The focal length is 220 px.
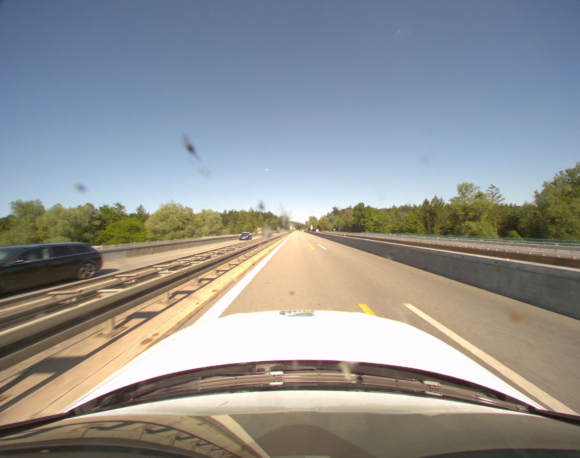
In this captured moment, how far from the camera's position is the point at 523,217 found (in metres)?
70.7

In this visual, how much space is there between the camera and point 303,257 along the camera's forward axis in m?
11.3

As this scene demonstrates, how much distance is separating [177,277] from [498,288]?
23.2 feet

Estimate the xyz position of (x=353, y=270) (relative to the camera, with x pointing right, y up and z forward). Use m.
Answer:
(2.08, -1.50, 7.63)

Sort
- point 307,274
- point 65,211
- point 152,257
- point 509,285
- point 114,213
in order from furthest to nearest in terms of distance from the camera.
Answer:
1. point 114,213
2. point 65,211
3. point 152,257
4. point 307,274
5. point 509,285

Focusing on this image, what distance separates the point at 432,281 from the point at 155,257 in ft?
50.3

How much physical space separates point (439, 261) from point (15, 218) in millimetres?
85530

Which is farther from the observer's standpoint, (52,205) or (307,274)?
(52,205)

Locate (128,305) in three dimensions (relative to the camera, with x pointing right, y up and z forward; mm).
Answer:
(-2270, -1049, 2969)

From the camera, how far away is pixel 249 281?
6.27 meters

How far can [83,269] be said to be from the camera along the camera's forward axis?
801 cm

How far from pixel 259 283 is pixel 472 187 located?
90745 mm

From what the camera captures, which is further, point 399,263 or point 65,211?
point 65,211

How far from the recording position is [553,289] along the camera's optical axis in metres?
3.96

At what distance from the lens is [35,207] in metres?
54.6

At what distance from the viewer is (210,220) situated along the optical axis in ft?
200

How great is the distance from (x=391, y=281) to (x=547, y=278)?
9.50 feet

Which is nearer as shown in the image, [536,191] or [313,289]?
[313,289]

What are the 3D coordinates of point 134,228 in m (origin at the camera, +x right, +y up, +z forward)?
(-46.10, -0.30, 62.63)

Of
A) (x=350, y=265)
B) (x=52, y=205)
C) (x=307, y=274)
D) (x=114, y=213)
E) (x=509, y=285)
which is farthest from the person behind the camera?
(x=114, y=213)

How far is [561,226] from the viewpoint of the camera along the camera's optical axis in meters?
62.2

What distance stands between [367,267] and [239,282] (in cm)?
498

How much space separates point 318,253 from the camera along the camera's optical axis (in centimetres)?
1300
